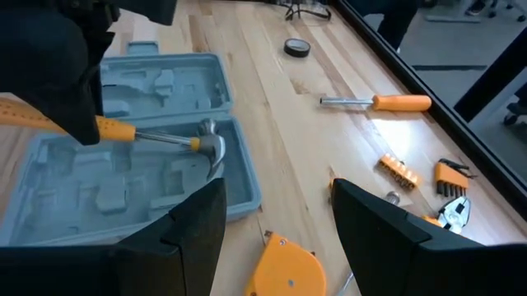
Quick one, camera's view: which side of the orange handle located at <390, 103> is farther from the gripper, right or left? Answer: right
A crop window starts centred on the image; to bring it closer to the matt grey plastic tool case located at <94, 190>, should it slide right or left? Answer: left
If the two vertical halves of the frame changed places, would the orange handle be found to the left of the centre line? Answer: yes
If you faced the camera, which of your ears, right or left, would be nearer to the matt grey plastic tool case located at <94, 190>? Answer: right
